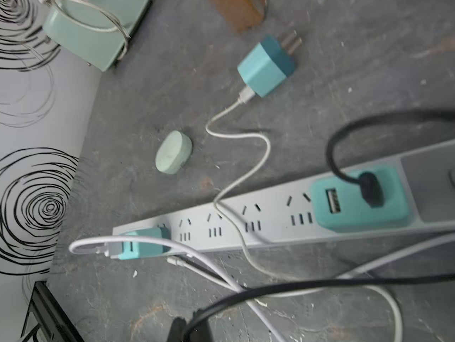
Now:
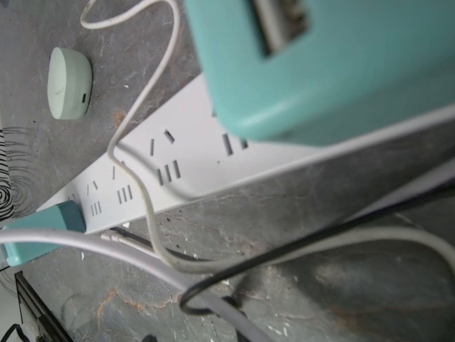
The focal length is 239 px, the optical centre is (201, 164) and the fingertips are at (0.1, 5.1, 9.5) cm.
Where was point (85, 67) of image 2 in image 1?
[190, 146]
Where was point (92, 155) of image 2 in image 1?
[173, 201]
